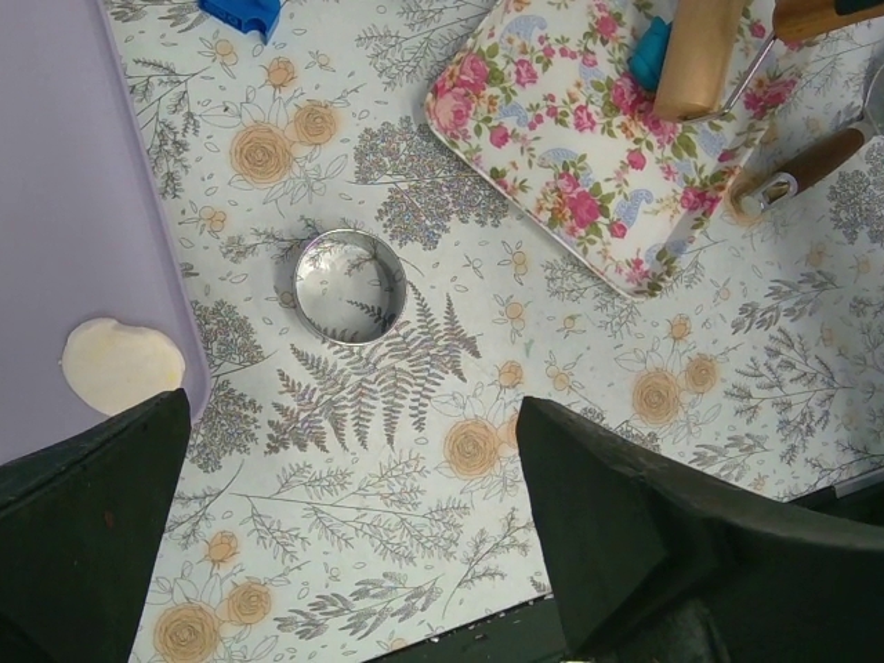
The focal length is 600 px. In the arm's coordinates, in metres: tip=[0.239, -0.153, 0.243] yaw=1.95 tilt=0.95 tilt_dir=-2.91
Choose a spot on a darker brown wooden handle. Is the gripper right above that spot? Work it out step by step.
Darker brown wooden handle: at (801, 26)
Spot straight below the gripper: (278, 388)
Gap right in the image ~ 0.287 m
Gap up in the image ~ 0.210 m
Image right, in the arm's axes = (cos(yaw), sin(yaw)) = (cos(1.95), sin(1.95)) = (-0.370, 0.929)
Image up, in the arm's axes = (-sin(yaw), cos(yaw)) = (-0.929, -0.370)
Move = gap right * image right + gap up * image up = 0.287 * (-0.370, 0.929) + 0.210 * (-0.929, -0.370) = (-0.301, 0.189) m
Goal = tip + move = (0.239, -0.153) + (-0.301, 0.189) = (-0.062, 0.036) m
Length of the move = sqrt((-0.301)**2 + 0.189**2) = 0.355 m
Lined up (within 0.02 m)? 0.355 >= 0.02, so no
